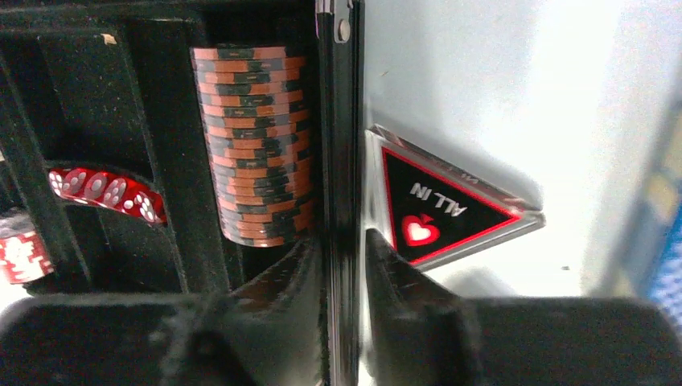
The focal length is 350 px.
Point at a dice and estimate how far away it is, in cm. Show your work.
Pixel: (96, 188)
Opposite edges: (104, 206), (114, 173)
Size in pixels = sqrt((114 - 104)^2 + (206 - 173)^2) = 34 px
Physical size ≈ 1.9 cm
Depth = focal length * physical size / size in pixels = 350 * 1.9 / 34 = 19.6 cm
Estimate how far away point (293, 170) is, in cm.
11.6
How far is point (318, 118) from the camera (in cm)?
11.6
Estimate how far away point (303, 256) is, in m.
0.109
